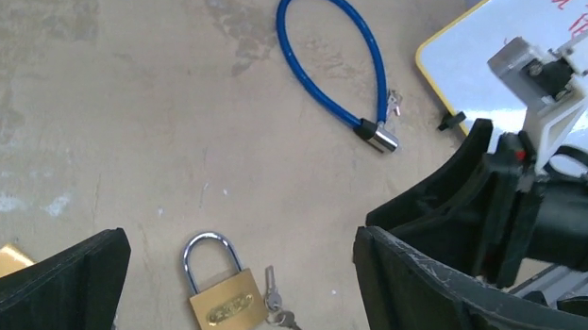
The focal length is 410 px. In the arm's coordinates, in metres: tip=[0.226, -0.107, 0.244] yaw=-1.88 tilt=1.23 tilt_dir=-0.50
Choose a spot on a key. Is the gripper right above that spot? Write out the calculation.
Key: at (273, 300)
Where the gripper would land: (118, 281)
Error right in the picture ≈ 0.153 m
Error up in the picture ≈ -0.012 m
Picture right, in the arm's axes = (cos(yaw), sin(yaw)) = (cos(-1.88), sin(-1.88)) = (-0.304, -0.953)
Picture up, in the arm's axes = (-sin(yaw), cos(yaw)) = (0.953, -0.304)
Move = error right * picture right + error up * picture up = 0.153 * (-0.304, -0.953) + (-0.012) * (0.953, -0.304) = (-0.058, -0.142) m
Goal = tip + move = (0.226, -0.107) + (-0.058, -0.142) = (0.168, -0.249) m
Distance to move = sqrt((-0.058)^2 + (-0.142)^2) = 0.153 m
Lined up (within 0.02 m)? 0.153 >= 0.02, so no
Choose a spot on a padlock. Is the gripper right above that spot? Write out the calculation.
Padlock: at (228, 306)
Where the gripper would land: (118, 281)
Error right in the picture ≈ 0.097 m
Error up in the picture ≈ -0.019 m
Picture right, in the arm's axes = (cos(yaw), sin(yaw)) = (cos(-1.88), sin(-1.88)) = (-0.304, -0.953)
Picture up, in the arm's axes = (-sin(yaw), cos(yaw)) = (0.953, -0.304)
Move = error right * picture right + error up * picture up = 0.097 * (-0.304, -0.953) + (-0.019) * (0.953, -0.304) = (-0.048, -0.087) m
Goal = tip + move = (0.226, -0.107) + (-0.048, -0.087) = (0.178, -0.194) m
Distance to move = sqrt((-0.048)^2 + (-0.087)^2) = 0.099 m
Lined up (within 0.02 m)? 0.099 >= 0.02, so no
